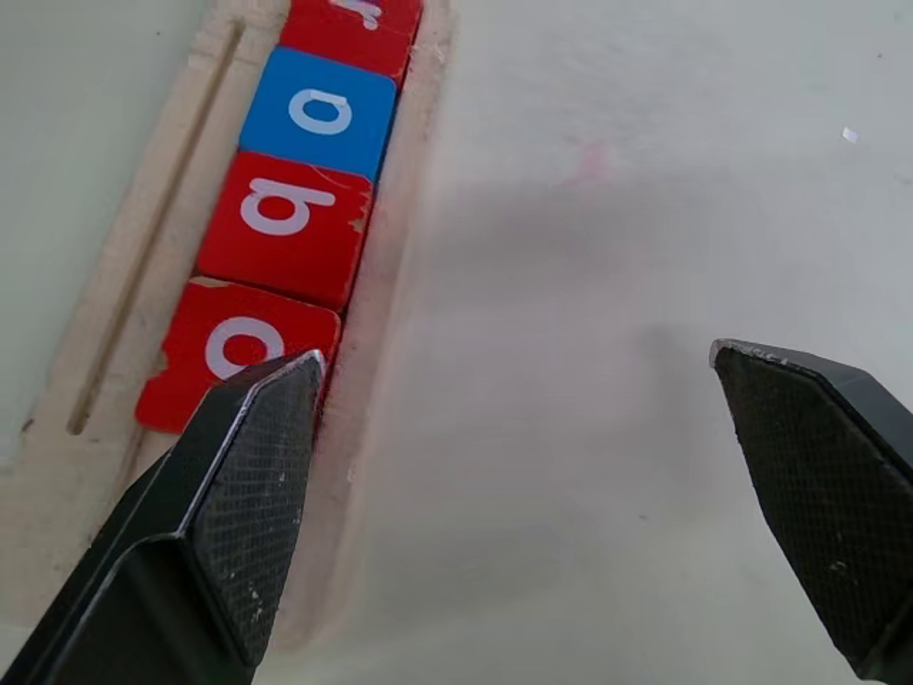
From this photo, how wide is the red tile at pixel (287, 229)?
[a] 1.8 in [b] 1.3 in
[b] 1.3 in
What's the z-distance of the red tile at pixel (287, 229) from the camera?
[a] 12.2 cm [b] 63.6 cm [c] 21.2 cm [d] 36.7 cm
[a] 12.2 cm
